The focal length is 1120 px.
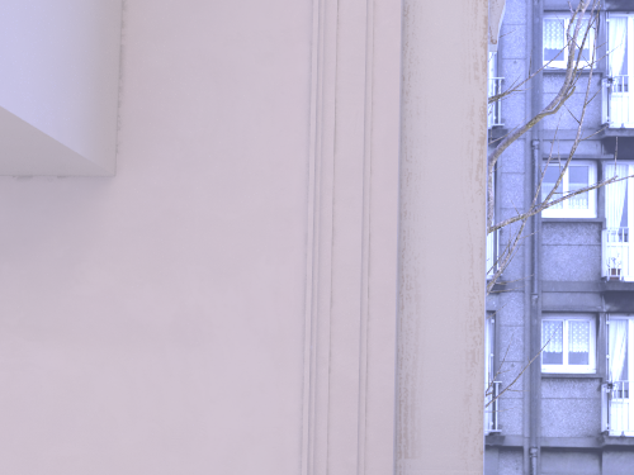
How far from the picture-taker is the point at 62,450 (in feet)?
4.59

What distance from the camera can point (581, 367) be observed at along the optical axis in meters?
4.56

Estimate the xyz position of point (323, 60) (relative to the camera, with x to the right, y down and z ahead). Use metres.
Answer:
(0.01, -0.22, 1.41)

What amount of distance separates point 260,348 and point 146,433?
0.57 feet

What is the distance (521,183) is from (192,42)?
342cm

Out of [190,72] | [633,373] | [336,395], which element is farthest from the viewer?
[633,373]

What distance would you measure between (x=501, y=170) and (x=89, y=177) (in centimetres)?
346

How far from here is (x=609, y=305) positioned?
458 centimetres

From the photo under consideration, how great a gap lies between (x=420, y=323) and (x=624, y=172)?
3.48m

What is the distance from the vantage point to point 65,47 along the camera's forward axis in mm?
1282

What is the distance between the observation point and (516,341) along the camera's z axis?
4.62 meters

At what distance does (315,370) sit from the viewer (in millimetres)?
1353

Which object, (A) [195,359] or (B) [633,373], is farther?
(B) [633,373]

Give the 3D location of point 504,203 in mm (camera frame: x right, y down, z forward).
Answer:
(789, -146, 4709)

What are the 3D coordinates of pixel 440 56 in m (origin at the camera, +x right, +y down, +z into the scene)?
(0.16, -0.23, 1.44)

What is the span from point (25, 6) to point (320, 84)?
1.22 feet

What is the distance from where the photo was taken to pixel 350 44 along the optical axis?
141 cm

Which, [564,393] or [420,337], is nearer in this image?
[420,337]

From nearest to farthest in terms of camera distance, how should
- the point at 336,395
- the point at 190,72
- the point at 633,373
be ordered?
the point at 336,395 → the point at 190,72 → the point at 633,373

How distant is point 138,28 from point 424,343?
536 millimetres

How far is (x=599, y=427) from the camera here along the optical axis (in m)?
4.51

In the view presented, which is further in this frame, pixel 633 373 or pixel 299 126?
pixel 633 373

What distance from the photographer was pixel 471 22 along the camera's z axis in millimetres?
1439
